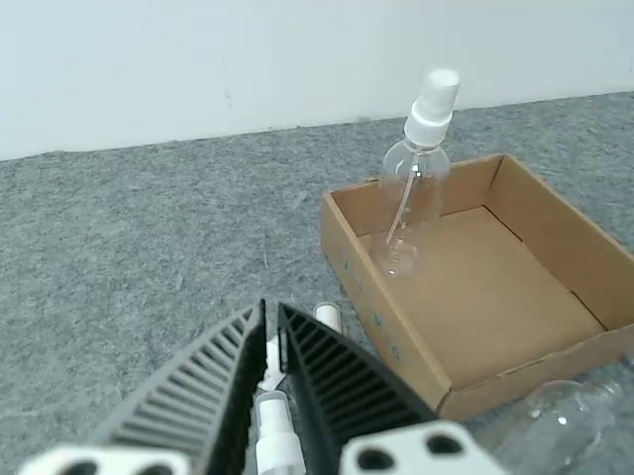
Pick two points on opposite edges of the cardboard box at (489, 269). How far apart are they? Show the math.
Physical span ~ 15.8 cm
Opposite edges: (360, 320), (597, 227)
Span in the image = sqrt((597 - 360)**2 + (320 - 227)**2) = 255 px
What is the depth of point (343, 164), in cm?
40.5
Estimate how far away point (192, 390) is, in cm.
8.9
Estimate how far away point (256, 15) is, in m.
0.368
